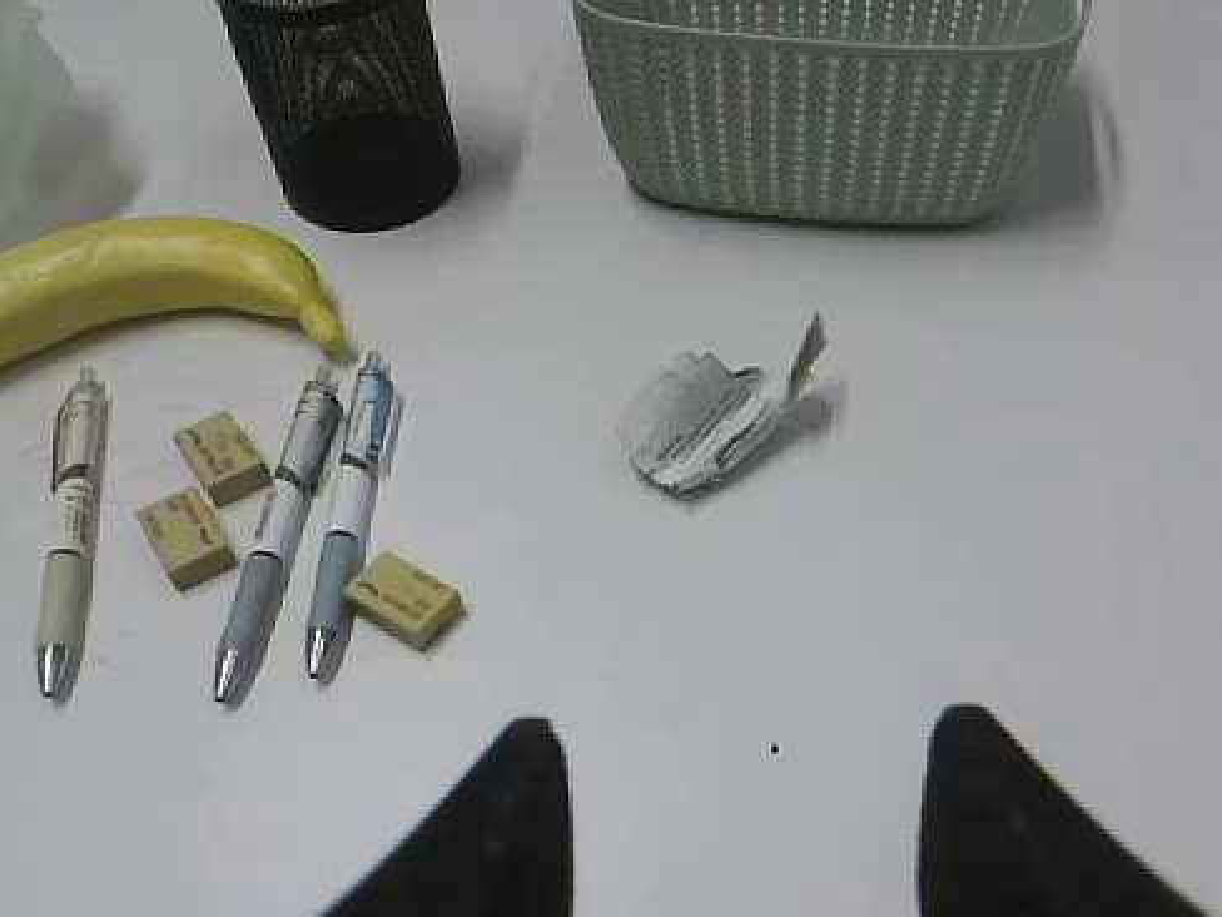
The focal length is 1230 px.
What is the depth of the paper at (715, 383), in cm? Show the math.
Actual span ≈ 4.6 cm
Opposite edges: (685, 353), (770, 438)
Span in the image = √((770 - 685)² + (438 - 353)²) = 120 px
Depth = focal length · actual span / span in the image = 1230 · 4.6 / 120 = 47.1 cm
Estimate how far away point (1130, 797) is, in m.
0.362
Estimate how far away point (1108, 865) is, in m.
0.090
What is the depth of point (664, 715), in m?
0.375
